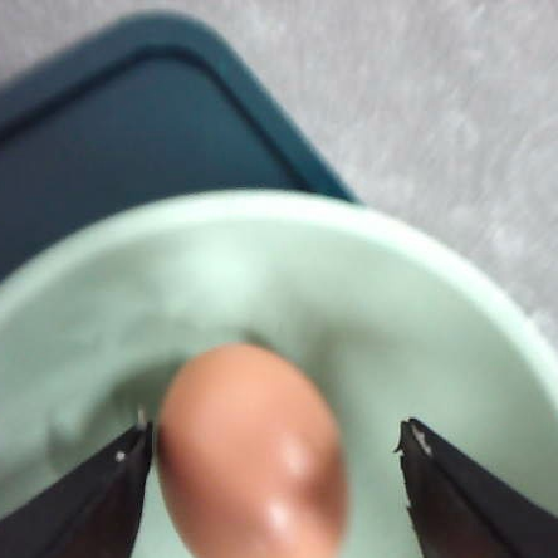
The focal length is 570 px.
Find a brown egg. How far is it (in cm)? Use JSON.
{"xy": [254, 464], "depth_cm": 11.2}
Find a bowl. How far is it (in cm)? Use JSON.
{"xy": [430, 327], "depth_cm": 13.1}
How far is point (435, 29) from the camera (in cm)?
21.4
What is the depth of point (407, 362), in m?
0.140
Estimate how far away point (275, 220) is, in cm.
12.2
